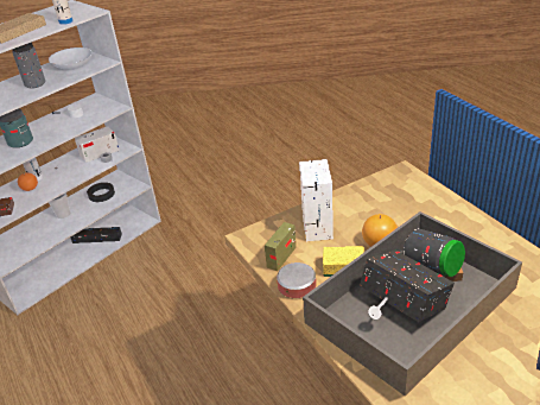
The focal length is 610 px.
[request] What is the true 3D distance from the sponge at column 338, row 258 to the can at column 296, row 279? Tell me briefly.
[reply] Best guess: 0.4 feet.
[request] Would you say the box at column 406, row 285 lies more than 6.4 feet from where the camera is? Yes or no?
[reply] no
[request] Estimate depth: the jar at column 436, row 252. Tell me briefly.
[reply] 4.1 feet.
[request] How much farther from the viewer is pixel column 345, row 189 than pixel column 375, row 374? Tell me briefly.
[reply] Estimated 1.6 feet.
[request] What's the distance to the sponge at column 338, row 258 from the camera position? Answer in a sentence.
[reply] The sponge at column 338, row 258 sits about 4.4 feet away.
